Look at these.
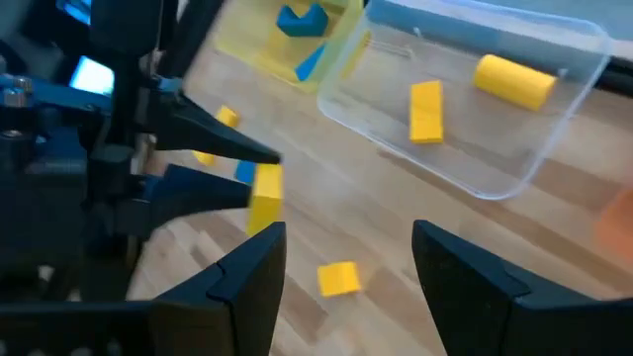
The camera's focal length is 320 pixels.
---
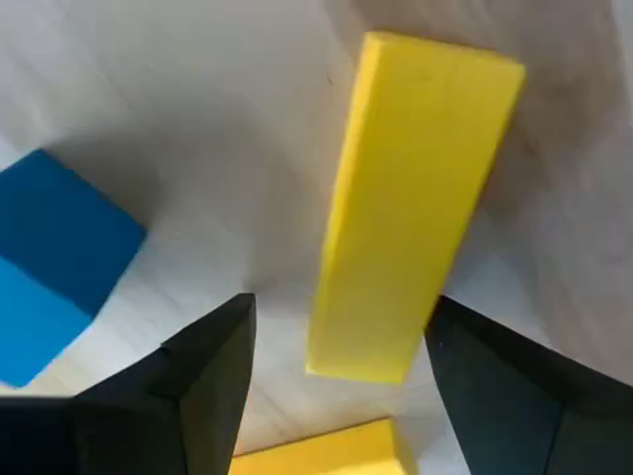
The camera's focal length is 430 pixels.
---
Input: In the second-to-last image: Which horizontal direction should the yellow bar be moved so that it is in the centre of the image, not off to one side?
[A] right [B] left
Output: B
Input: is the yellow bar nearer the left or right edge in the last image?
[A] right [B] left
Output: A
